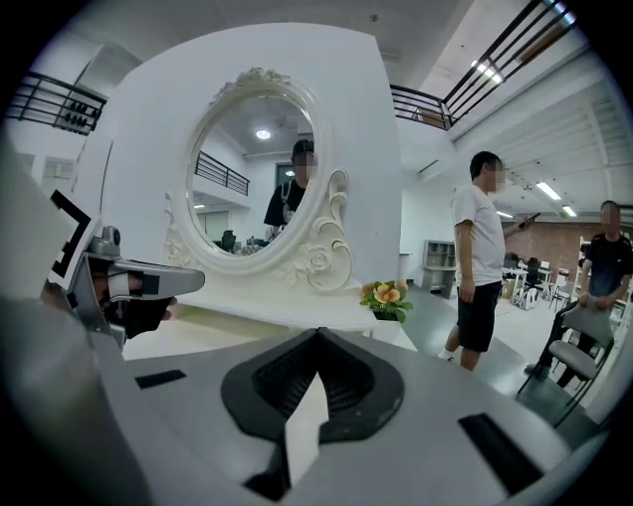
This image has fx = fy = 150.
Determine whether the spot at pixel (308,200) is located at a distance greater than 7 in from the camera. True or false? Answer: True.
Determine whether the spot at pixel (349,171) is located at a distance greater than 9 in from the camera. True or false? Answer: True.
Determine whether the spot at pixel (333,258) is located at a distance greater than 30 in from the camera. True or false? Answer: False.
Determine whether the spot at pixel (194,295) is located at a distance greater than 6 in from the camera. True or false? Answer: True.
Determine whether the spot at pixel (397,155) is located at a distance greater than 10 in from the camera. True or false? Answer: True.
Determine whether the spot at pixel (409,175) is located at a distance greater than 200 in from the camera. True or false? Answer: False.
